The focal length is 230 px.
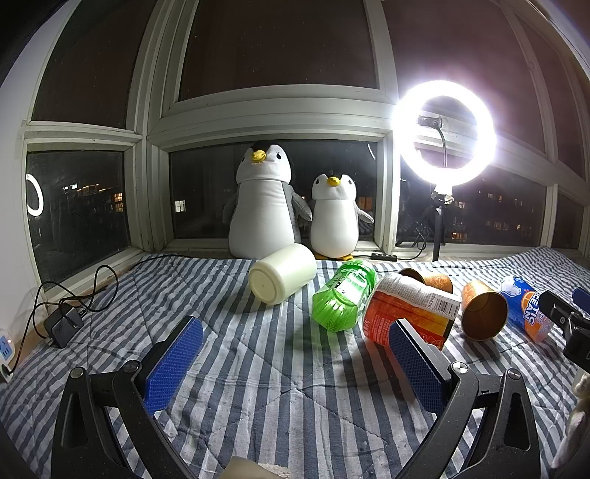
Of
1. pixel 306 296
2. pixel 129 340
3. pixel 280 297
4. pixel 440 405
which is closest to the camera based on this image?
pixel 440 405

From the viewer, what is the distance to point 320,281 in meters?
0.417

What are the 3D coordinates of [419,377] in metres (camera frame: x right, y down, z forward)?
(0.049, 0.051, 0.071)

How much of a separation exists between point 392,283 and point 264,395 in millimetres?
175

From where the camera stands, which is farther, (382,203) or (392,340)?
(382,203)

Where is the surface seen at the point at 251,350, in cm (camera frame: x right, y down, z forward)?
(-5.2, 11.7, 24.5)

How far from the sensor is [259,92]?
0.491m

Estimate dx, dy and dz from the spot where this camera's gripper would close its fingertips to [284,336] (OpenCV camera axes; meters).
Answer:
(-0.015, 0.072, 0.140)

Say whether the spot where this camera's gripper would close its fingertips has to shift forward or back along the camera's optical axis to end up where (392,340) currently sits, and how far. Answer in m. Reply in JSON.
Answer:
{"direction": "back", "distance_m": 0.029}

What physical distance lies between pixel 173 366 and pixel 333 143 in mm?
626

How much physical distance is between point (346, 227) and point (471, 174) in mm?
369

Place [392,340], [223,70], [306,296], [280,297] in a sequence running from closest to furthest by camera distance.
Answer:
[392,340] < [280,297] < [306,296] < [223,70]

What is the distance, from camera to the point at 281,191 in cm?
50.3

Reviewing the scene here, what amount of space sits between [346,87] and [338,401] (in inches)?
25.37

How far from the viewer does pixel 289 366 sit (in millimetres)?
221

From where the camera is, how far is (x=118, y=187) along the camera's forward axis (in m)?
0.521

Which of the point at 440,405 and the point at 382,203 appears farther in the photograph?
the point at 382,203

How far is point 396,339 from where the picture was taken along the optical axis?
0.097 metres

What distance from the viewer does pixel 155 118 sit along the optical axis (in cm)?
51.1

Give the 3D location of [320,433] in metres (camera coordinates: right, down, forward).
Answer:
(0.020, 0.149, 0.141)

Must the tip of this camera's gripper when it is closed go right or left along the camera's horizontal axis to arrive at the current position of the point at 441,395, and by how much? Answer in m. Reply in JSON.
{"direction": "right", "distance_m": 0.050}

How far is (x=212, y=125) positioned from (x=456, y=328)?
697mm

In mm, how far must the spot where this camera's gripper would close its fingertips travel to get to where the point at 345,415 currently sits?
120

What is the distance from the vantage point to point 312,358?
233 mm

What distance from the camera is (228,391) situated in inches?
7.12

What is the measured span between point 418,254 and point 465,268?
140 millimetres

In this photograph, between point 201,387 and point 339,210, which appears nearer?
point 201,387
